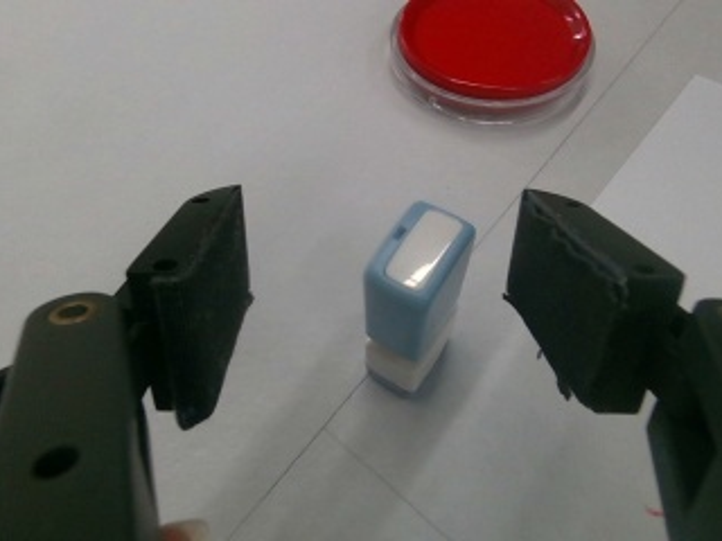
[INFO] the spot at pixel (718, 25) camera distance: 0.21 metres.
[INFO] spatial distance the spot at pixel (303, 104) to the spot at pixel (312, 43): 0.04 metres.
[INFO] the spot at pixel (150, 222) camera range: 0.17 metres.
